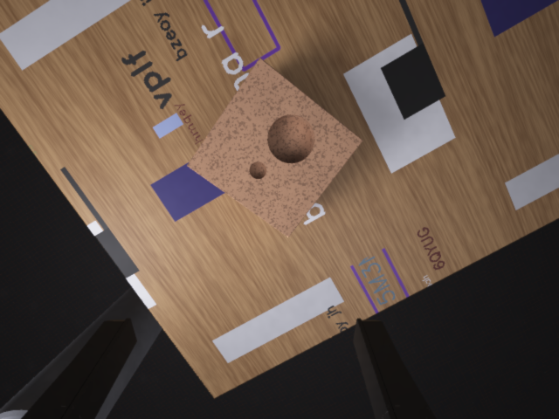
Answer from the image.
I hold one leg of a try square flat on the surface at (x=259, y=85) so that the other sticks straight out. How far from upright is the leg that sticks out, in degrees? 0°
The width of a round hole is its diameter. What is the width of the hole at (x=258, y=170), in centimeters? 1.1 cm
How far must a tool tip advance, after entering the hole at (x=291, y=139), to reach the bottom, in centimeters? 1.3 cm
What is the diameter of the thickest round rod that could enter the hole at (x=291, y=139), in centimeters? 3.1 cm
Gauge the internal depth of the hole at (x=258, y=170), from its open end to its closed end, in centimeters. 0.6 cm
